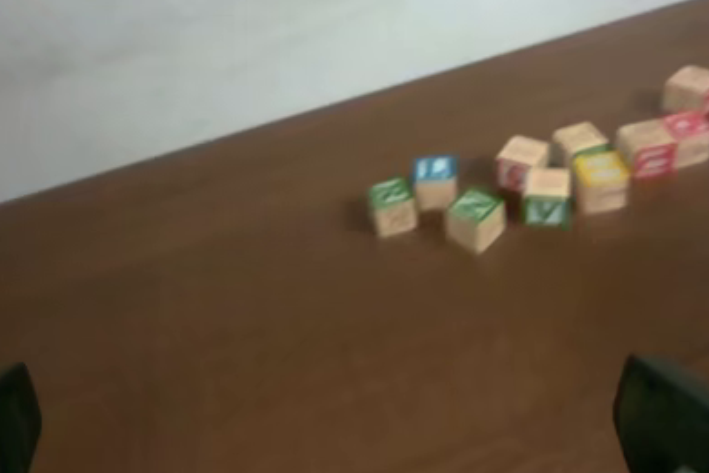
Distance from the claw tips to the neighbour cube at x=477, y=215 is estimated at 0.339 m.
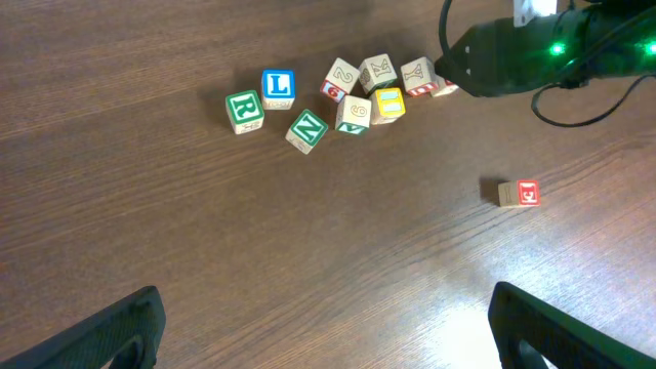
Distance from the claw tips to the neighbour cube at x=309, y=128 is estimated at 0.256 m.
